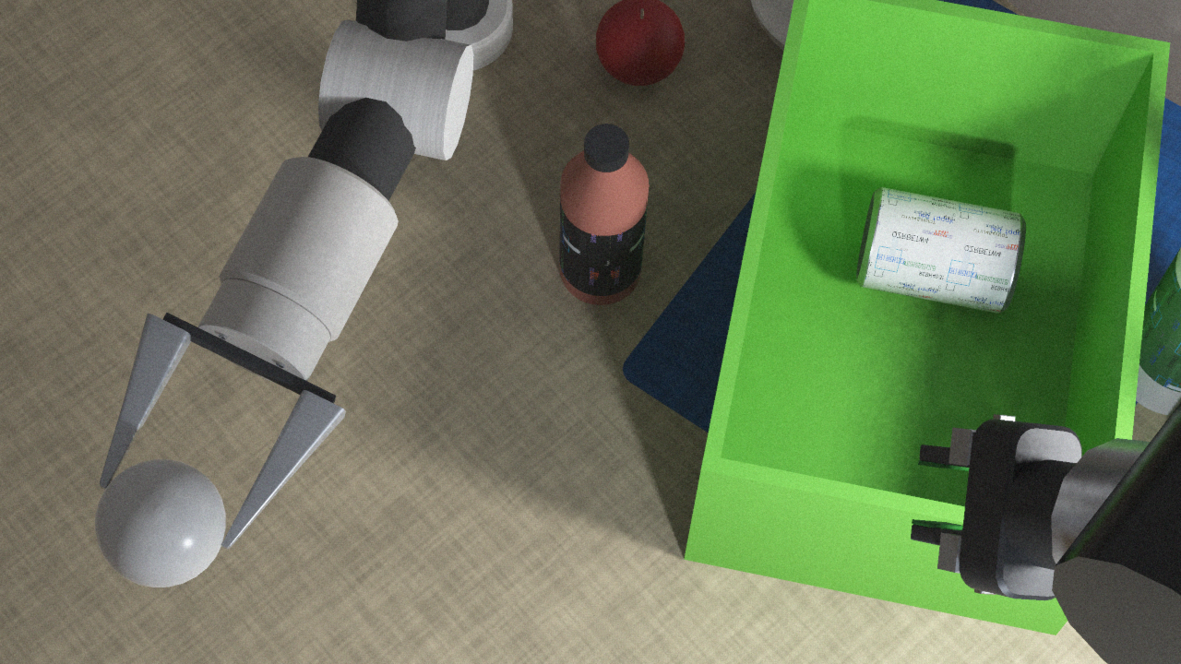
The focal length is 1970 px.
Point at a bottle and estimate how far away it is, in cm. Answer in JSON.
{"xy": [602, 218], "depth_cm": 133.9}
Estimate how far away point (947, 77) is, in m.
1.434
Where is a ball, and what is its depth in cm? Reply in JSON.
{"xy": [160, 523], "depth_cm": 99.3}
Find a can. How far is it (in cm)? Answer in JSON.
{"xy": [941, 250], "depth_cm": 139.8}
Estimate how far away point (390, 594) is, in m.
1.357
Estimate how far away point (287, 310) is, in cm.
103.8
